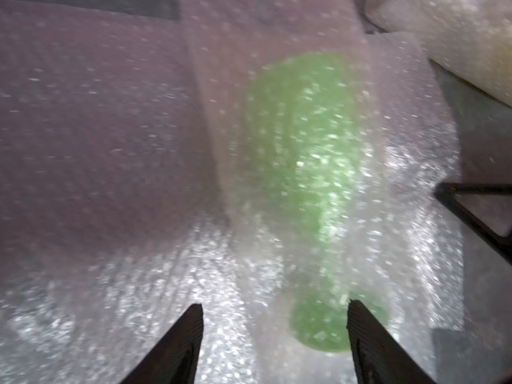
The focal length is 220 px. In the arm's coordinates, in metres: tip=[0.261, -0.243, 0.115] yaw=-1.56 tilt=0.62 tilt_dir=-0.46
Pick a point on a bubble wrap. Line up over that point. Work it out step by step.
Bubble wrap: at (509, 44)
Spot straight below the gripper: (240, 259)
Offset right in the image ~ 0.270 m
Offset up in the image ~ 0.203 m
Image right, in the arm's axes = (cos(yaw), sin(yaw)) = (cos(-1.56), sin(-1.56)) = (0.011, -1.000)
Image up, in the arm's axes = (-sin(yaw), cos(yaw)) = (1.000, 0.011)
Move = offset right * image right + offset up * image up = 0.270 * (0.011, -1.000) + 0.203 * (1.000, 0.011) = (0.206, -0.268) m
Goal = tip + move = (0.261, -0.243) + (0.206, -0.268) = (0.467, -0.511) m
Length of the move = sqrt(0.206**2 + (-0.268)**2) = 0.338 m
Lined up before the move (within 0.02 m)? 0.338 >= 0.02, so no
